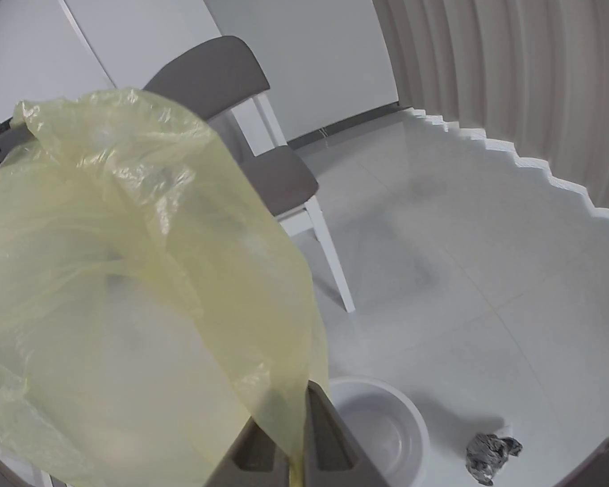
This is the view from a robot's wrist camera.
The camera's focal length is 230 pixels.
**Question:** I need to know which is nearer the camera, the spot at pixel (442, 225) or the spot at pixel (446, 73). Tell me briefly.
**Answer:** the spot at pixel (442, 225)

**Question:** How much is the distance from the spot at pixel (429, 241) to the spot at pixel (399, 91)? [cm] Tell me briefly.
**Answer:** Estimated: 159.9 cm.

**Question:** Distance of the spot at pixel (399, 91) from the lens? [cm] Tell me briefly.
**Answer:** Depth: 168.5 cm.

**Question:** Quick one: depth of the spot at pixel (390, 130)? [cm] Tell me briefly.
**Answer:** Looks like 158.1 cm.

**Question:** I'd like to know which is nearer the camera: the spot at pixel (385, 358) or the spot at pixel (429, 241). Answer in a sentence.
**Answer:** The spot at pixel (385, 358) is in front.

